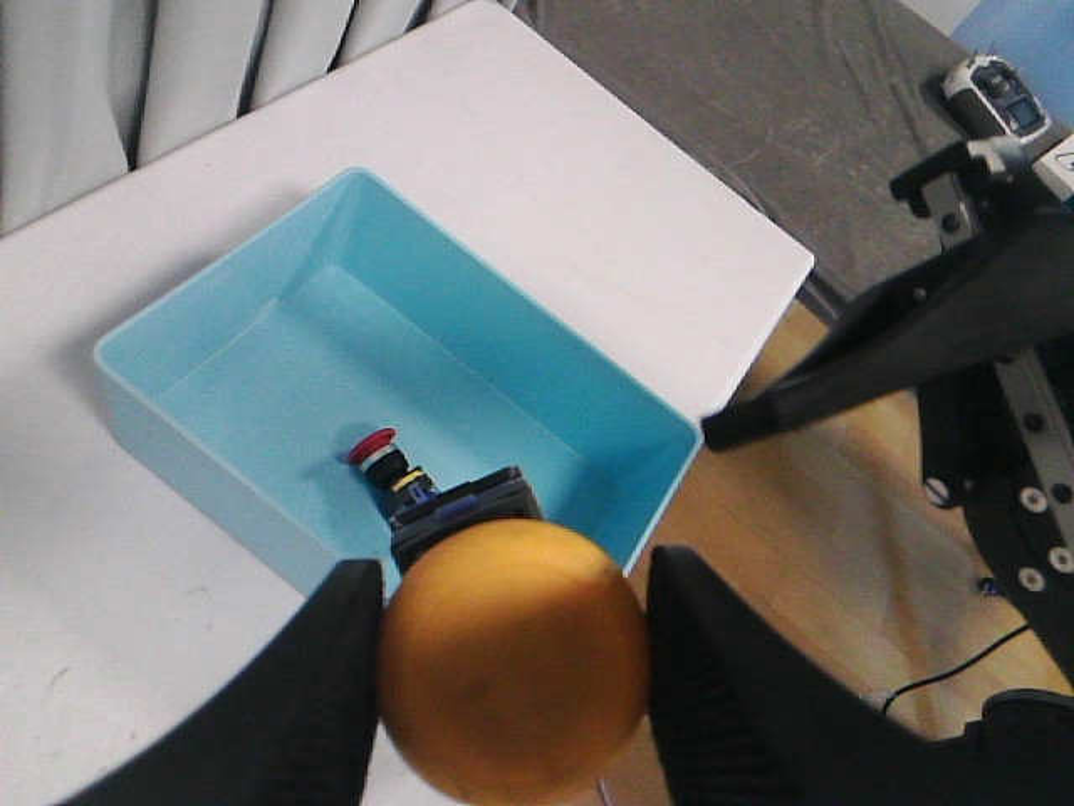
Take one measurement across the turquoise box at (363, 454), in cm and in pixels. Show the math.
Real size ≈ 24.5 cm
Endpoints: (275, 568), (501, 277)
Apparent size = √((501 − 275)² + (568 − 277)²) = 368 px
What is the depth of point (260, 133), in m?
0.691
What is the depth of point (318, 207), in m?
0.567
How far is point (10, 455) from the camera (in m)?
0.490
